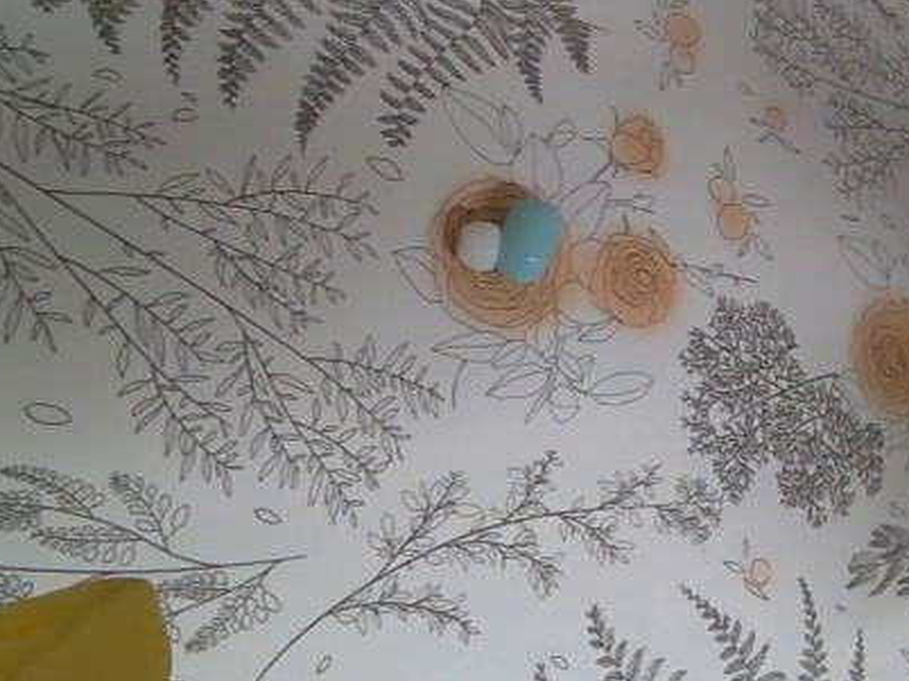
How much do the fingers need to go left or right to get in line with the floral table cover near (227,428) in cm? Digits only. Use signs: + is right.
-7
